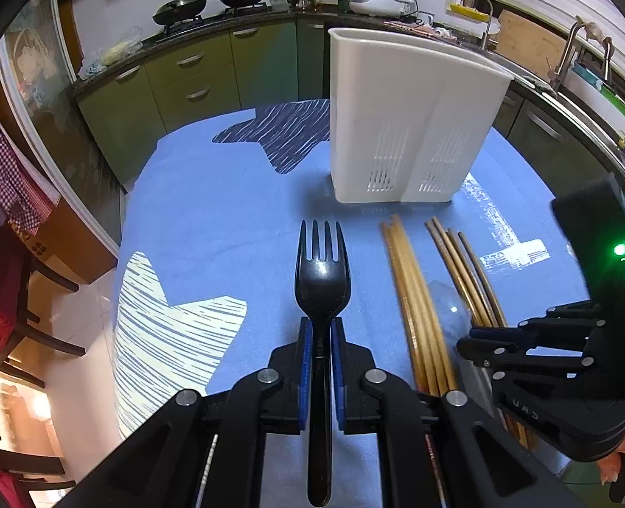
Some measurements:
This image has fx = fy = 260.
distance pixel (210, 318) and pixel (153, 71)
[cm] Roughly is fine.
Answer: 140 cm
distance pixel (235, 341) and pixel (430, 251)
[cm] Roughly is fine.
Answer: 18 cm
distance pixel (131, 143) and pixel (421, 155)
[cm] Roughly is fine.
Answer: 155 cm
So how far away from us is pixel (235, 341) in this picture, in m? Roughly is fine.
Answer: 0.18 m
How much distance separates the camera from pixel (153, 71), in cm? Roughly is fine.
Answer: 89 cm
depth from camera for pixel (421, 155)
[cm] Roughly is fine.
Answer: 20 cm
